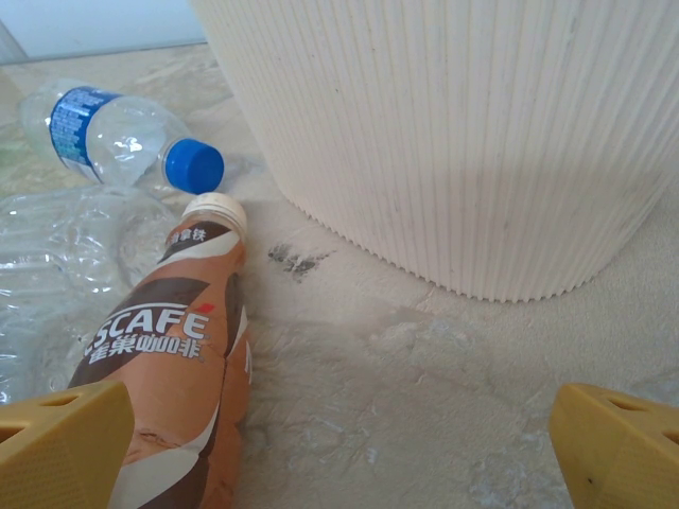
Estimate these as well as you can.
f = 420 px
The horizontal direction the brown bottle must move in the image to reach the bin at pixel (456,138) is right.
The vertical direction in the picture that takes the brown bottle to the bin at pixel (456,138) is up.
